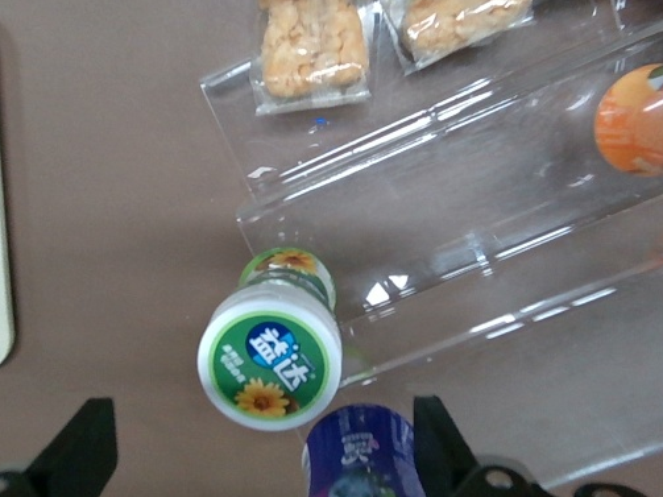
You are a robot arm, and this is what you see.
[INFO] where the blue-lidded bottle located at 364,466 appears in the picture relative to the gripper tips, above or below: below
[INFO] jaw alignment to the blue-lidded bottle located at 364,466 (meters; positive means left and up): -0.032, -0.031
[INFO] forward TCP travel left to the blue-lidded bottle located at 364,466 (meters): 0.016
